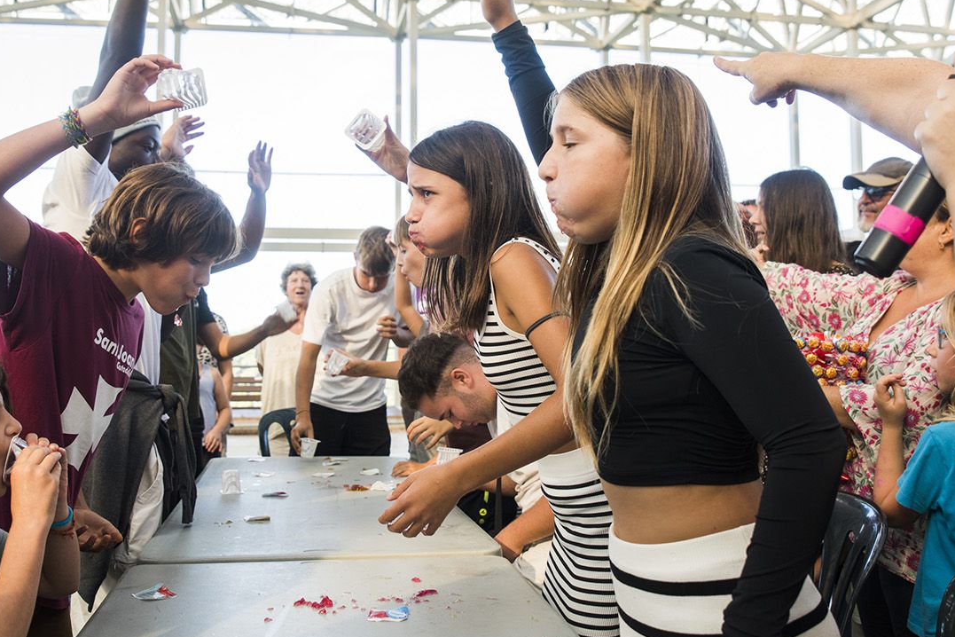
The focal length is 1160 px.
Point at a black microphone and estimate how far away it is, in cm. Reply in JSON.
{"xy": [923, 187], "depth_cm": 107.3}
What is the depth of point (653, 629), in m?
1.337
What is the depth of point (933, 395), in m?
2.093
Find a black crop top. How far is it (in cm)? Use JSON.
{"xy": [727, 421], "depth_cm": 132.8}
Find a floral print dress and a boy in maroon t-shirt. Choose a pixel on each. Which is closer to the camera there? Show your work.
Floral print dress: pixel (885, 359), depth: about 224.4 cm
Boy in maroon t-shirt: pixel (86, 294), depth: about 184.7 cm
Depths: 184.7 < 224.4
Answer: boy in maroon t-shirt
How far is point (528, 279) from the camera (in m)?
1.784
